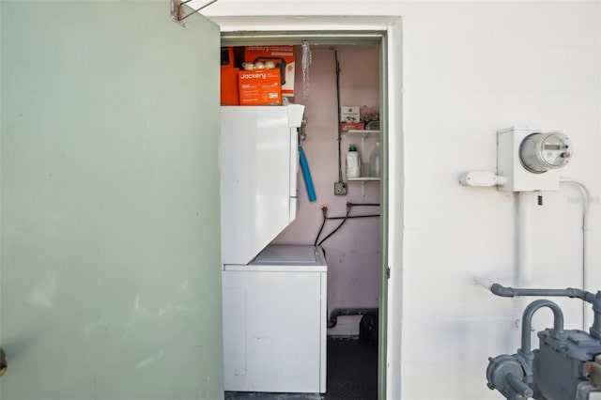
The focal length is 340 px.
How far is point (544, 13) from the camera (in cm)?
165.0
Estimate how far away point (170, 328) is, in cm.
149.8
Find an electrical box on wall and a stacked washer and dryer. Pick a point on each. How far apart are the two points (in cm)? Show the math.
Electrical box on wall: pixel (531, 159), depth ~ 152.9 cm
Stacked washer and dryer: pixel (263, 268), depth ~ 226.3 cm
Difference across the image ~ 145.1 cm
Depth difference = 226.3 - 152.9 = 73.4 cm
Distance = sqrt(difference across the image**2 + depth difference**2) = sqrt(145.1**2 + 73.4**2) = 162.6 cm
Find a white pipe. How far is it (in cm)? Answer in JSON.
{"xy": [584, 243], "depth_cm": 167.0}
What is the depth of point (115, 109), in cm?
128.6
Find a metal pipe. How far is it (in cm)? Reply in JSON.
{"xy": [530, 321], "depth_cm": 144.1}
